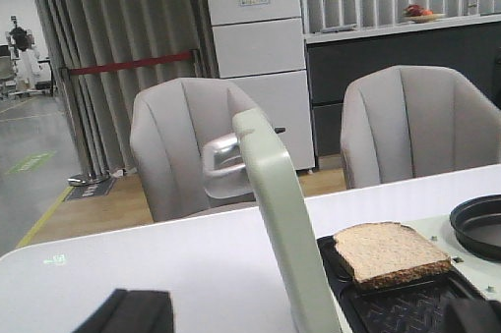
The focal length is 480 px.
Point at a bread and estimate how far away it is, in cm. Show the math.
Location: (384, 254)
Endpoints: (342, 261), (432, 243)
Apparent size = sqrt((432 - 342)^2 + (261 - 243)^2) = 92 px
Real size ≈ 10.5 cm
Distance = focal length * real size / apparent size = 480 * 10.5 / 92 = 54.8 cm
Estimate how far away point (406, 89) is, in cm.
143.8
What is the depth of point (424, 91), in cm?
142.5
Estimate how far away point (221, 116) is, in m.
1.702
